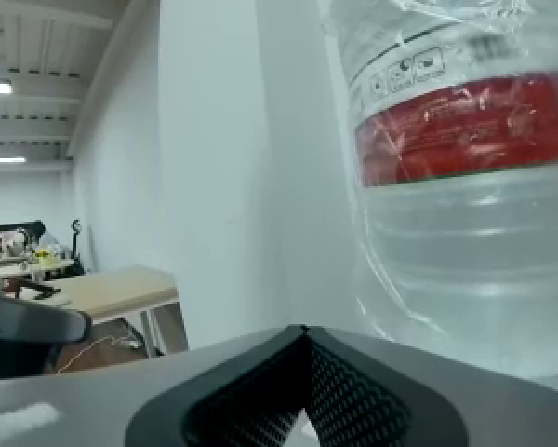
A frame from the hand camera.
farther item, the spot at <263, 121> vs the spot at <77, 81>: the spot at <77, 81>
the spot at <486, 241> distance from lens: 16.8 centimeters
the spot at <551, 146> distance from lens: 12.1 centimeters
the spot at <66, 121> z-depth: 404.0 centimeters
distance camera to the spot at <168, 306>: 160.3 centimeters
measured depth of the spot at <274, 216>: 53.8 centimeters
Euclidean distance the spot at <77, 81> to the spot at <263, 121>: 402.6 centimeters
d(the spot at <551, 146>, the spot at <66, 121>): 567.7 centimeters
